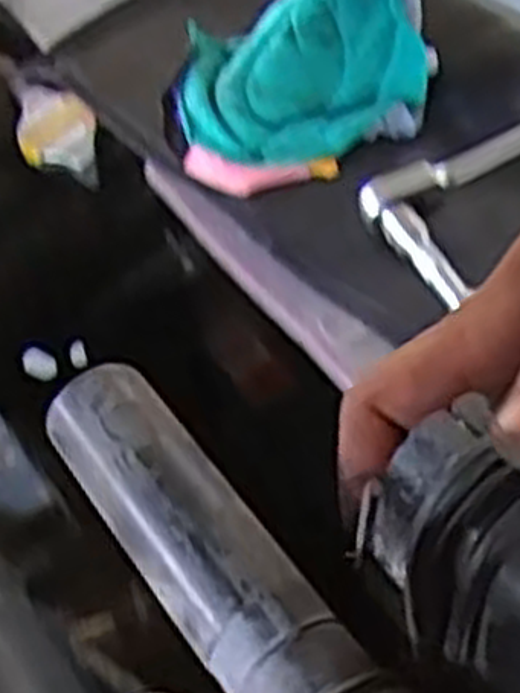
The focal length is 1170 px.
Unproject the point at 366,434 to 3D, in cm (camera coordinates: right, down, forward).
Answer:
(2.7, 2.2, 29.6)

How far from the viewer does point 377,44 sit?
1.862ft

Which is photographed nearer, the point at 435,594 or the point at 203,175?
the point at 435,594

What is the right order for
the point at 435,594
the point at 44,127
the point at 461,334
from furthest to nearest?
the point at 44,127 → the point at 461,334 → the point at 435,594

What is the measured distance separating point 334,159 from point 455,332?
285mm

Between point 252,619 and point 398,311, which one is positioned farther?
point 398,311

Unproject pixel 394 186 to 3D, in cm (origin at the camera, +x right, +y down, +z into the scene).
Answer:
(6.1, -7.3, 52.7)

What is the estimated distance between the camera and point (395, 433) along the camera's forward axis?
29.4cm

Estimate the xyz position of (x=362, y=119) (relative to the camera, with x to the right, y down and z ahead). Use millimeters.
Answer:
(50, -112, 565)

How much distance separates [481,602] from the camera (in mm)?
242

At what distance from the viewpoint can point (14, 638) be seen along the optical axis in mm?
389

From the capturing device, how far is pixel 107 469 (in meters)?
0.296

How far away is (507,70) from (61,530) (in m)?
0.319

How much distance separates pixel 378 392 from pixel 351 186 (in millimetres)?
276

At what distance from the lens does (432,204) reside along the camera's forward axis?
529mm

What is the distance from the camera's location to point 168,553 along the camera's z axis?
10.92 inches

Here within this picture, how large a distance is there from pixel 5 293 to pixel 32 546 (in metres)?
0.263

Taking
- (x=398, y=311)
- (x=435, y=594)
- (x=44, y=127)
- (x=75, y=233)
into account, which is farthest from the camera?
(x=75, y=233)

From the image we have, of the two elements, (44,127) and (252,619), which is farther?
(44,127)

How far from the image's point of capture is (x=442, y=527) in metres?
0.244

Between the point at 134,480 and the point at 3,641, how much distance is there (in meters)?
0.122

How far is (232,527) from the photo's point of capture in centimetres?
27.9
